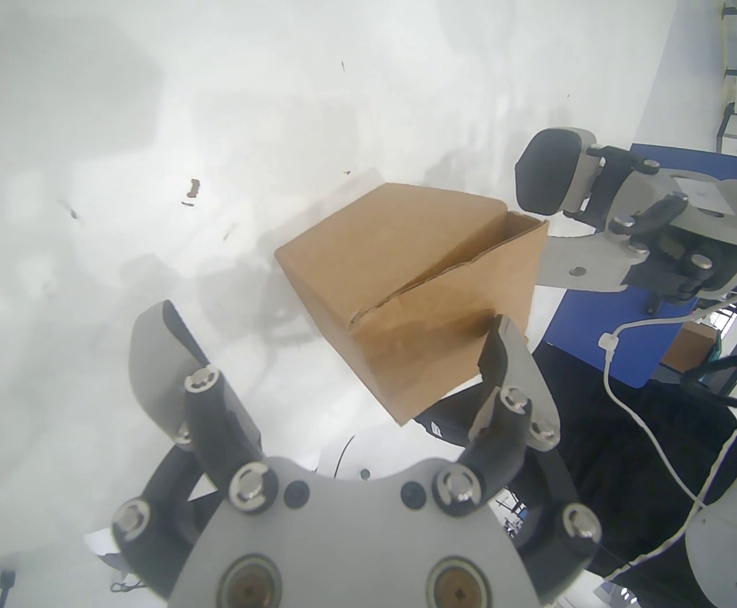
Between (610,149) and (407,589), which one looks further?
(610,149)

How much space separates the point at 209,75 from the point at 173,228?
0.062 meters

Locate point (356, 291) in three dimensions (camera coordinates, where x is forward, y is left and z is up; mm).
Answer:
(96, 0, 4)

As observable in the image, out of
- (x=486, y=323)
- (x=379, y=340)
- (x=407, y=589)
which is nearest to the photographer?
(x=407, y=589)

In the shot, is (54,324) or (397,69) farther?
(397,69)

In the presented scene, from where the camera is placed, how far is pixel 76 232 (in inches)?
3.89

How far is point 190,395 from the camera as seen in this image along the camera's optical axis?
0.237ft

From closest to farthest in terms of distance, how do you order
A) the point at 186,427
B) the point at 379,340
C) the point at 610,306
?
the point at 186,427, the point at 379,340, the point at 610,306

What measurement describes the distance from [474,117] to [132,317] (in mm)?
231

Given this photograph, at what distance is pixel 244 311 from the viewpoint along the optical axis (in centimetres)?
15.2

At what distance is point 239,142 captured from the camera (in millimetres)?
116

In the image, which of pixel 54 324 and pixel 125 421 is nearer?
pixel 54 324

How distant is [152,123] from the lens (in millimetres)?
98

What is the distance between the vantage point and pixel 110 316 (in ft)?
0.383

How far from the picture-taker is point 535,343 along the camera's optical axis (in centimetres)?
46.2

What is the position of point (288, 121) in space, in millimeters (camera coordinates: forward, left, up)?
(123, 32, 83)

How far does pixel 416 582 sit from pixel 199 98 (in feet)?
0.519

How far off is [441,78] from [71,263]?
206 millimetres

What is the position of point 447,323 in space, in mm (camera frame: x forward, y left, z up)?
(106, -34, -8)

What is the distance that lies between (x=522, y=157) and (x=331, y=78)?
14.8cm

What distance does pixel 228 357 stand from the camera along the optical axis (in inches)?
6.21

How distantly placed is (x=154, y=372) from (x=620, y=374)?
0.688 metres

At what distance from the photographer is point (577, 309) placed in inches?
20.53
